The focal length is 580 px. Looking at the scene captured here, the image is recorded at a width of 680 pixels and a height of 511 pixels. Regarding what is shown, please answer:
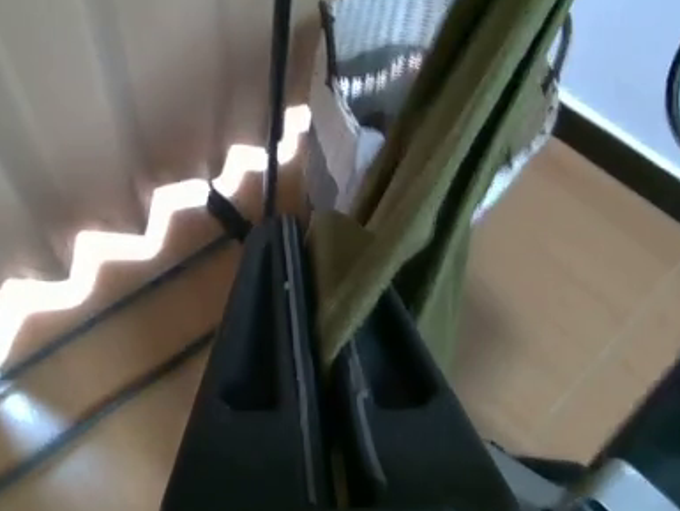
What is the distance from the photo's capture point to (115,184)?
978mm

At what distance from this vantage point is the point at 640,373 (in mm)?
1178

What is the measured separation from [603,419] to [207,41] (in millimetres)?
964

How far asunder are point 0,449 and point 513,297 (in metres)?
1.011

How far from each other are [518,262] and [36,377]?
3.251ft

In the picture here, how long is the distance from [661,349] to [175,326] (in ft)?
3.127

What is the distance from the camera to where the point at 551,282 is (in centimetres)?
125.6

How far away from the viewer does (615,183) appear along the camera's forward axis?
1435 millimetres

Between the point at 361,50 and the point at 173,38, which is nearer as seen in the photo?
the point at 173,38

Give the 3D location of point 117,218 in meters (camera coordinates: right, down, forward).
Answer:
(-0.421, -0.070, 1.044)

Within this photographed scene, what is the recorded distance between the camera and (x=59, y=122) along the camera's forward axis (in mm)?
798

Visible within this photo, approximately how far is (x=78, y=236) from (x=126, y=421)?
1.138 feet

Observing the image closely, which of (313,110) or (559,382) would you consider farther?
(559,382)

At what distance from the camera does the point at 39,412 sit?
96.4 cm

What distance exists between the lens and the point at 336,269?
145 millimetres

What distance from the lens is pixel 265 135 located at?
1.161m

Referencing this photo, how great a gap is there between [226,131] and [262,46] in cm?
17.9

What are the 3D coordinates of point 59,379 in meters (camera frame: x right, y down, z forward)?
(-0.518, 0.229, 0.999)

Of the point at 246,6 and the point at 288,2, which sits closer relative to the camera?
the point at 288,2

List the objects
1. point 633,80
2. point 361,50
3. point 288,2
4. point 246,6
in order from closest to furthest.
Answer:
point 288,2
point 246,6
point 361,50
point 633,80

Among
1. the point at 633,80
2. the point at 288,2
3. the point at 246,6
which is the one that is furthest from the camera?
the point at 633,80

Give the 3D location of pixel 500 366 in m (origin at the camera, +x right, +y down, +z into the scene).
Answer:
(0.299, 0.212, 1.139)

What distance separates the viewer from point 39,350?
101.7 centimetres
